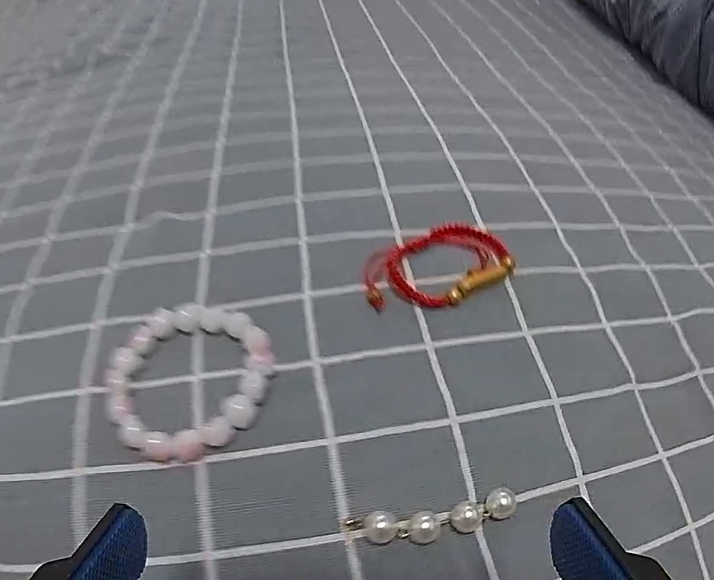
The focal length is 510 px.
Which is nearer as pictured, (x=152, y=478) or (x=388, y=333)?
(x=152, y=478)

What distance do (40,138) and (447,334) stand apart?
34.4 cm

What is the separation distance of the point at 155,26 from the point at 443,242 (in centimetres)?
46.0

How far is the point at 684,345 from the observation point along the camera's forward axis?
23.2 cm

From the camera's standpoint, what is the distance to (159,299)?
224mm

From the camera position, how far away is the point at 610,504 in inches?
6.86

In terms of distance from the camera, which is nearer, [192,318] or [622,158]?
[192,318]

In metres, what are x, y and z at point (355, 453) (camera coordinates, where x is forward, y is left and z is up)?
(0.181, 0.000, -0.061)

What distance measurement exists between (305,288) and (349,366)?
47 mm

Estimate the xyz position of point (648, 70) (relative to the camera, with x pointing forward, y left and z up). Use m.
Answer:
(0.561, -0.393, 0.317)

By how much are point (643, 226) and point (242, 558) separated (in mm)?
304

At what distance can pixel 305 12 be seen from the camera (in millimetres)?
531

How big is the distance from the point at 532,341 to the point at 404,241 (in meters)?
0.083

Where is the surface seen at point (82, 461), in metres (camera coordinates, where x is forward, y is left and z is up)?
(0.166, 0.107, -0.063)

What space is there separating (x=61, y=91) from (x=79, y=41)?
0.144m

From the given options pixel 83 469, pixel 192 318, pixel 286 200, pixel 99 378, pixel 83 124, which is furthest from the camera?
pixel 83 124

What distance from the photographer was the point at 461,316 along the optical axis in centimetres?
22.9

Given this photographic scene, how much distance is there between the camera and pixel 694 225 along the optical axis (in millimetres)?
303

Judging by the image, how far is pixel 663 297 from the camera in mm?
253

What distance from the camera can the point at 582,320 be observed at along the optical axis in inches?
9.27

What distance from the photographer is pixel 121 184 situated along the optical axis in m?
0.288

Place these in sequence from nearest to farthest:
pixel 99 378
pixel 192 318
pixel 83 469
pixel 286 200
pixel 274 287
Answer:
pixel 83 469, pixel 99 378, pixel 192 318, pixel 274 287, pixel 286 200

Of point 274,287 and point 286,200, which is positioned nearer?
point 274,287
